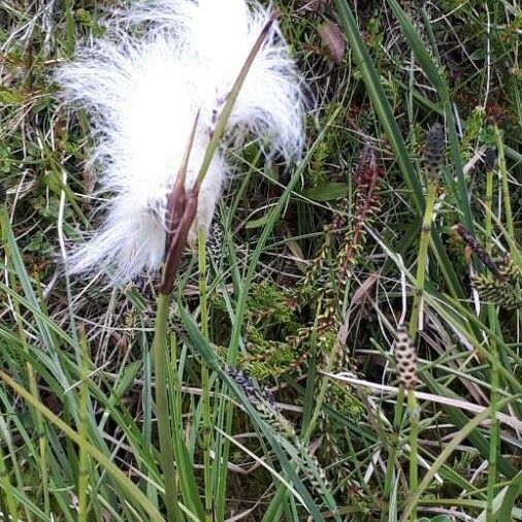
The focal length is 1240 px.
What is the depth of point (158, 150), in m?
0.425
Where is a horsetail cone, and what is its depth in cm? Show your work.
Position in the image: (405, 360)
Opposite edges: (400, 328), (411, 389)
Span in pixels = √((411 - 400)² + (389 - 328)²) = 62 px
True span ≈ 1.8 cm
Depth = focal length × true span / span in pixels = 1240 × 1.8 / 62 = 36.0 cm
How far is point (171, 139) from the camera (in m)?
0.426
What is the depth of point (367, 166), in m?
0.484
